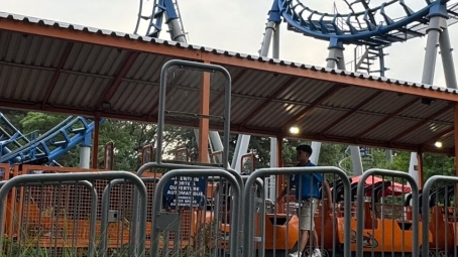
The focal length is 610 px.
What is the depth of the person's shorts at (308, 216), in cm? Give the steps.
Edge pixels: (310, 198), (304, 231)
Real span ≈ 34.0 cm
Apparent span = √((310 - 304)² + (231 - 198)²) = 34 px
Depth = focal length · real span / apparent span = 610 · 34.0 / 34 = 610.0 cm
